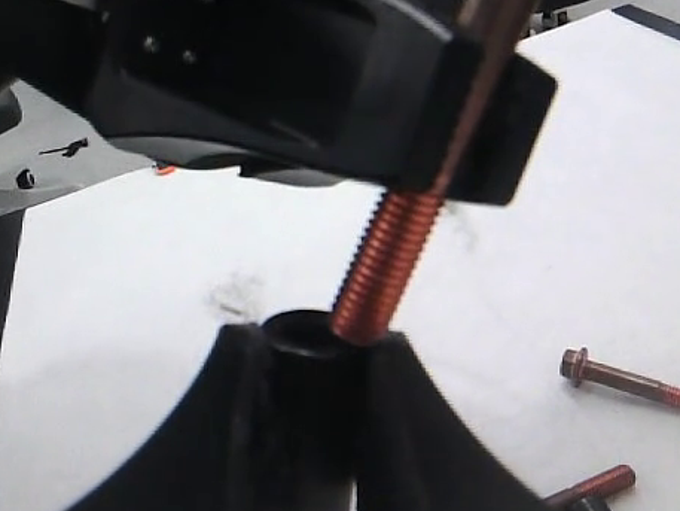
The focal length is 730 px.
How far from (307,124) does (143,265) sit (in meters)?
0.452

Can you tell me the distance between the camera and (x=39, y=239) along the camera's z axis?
0.614 metres

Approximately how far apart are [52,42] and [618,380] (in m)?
0.316

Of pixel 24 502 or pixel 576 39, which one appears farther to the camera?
pixel 576 39

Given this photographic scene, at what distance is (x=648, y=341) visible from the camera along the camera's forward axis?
1.286ft

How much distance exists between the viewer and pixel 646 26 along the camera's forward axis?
2.237ft

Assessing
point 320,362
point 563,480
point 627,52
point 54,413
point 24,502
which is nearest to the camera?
point 320,362

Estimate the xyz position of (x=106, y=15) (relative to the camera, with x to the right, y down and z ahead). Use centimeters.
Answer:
(-4.5, -4.6, 13.6)

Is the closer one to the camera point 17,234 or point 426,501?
point 426,501

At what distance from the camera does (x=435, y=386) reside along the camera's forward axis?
10.2cm

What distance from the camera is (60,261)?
578 mm

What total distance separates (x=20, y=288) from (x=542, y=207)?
39.2 cm

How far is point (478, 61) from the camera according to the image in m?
0.096

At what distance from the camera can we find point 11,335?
0.515 metres

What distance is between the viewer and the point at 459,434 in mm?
90

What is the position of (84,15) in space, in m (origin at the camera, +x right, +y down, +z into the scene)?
(-0.051, -0.048, 0.140)

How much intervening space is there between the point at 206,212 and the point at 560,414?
328mm
